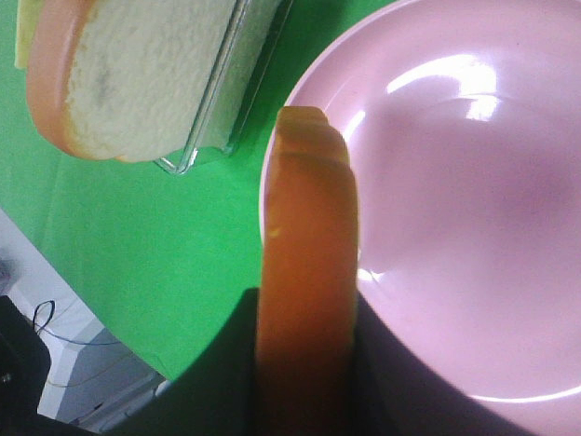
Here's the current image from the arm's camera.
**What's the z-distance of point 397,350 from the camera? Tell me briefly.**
I'd estimate 8.8 centimeters.

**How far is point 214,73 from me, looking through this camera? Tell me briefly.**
Point 214,73 sits about 23.9 centimeters away.

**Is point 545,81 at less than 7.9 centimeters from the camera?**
no

